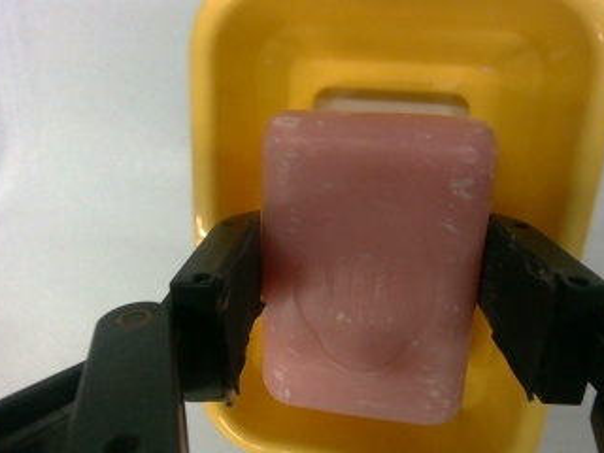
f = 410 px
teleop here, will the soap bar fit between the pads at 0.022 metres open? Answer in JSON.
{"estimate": false}
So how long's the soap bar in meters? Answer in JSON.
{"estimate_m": 0.063}
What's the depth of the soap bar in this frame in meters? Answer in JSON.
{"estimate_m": 0.074}
